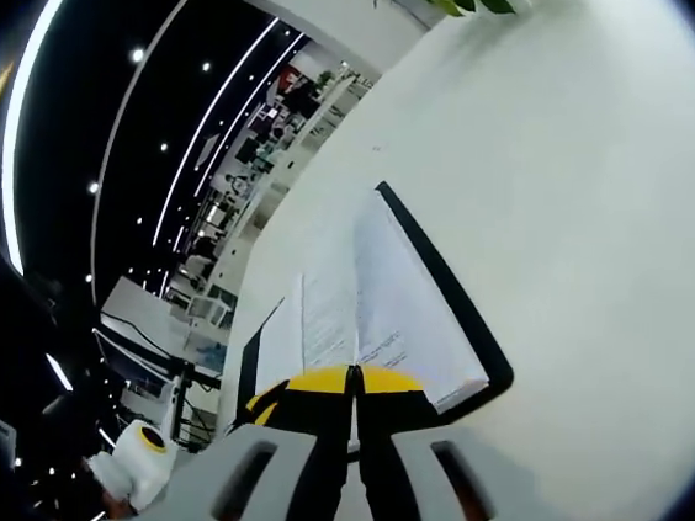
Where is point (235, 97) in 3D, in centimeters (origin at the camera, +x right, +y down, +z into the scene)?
(-269.4, -389.1, 495.0)

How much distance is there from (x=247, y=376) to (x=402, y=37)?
294.9 cm

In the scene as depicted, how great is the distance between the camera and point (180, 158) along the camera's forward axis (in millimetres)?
4162

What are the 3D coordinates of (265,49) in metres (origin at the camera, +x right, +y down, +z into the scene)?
(-1.946, -4.939, 4.405)

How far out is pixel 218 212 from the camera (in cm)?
537.9

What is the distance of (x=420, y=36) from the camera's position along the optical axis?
1860 millimetres

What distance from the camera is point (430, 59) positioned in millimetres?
504

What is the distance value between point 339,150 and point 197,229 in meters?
5.752

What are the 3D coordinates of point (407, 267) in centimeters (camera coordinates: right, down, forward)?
(5.4, 0.7, 23.3)

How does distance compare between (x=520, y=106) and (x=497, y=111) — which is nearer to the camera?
(x=520, y=106)

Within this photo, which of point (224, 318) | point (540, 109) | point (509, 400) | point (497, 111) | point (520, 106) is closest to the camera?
point (509, 400)

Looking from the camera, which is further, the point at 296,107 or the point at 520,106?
the point at 296,107

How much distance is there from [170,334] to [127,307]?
39.85 inches

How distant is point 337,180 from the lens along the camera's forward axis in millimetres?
576

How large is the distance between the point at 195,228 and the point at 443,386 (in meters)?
6.336

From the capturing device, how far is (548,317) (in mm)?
117

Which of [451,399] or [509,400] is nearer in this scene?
[509,400]

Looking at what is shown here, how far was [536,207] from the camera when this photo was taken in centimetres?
15.2

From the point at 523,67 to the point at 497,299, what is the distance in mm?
311

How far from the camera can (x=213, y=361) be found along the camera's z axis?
345.3cm

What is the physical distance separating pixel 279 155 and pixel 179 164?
2.772 metres

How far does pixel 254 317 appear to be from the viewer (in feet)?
2.001

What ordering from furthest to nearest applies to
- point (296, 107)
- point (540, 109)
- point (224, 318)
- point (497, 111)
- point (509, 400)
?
point (296, 107) > point (224, 318) > point (497, 111) > point (540, 109) > point (509, 400)
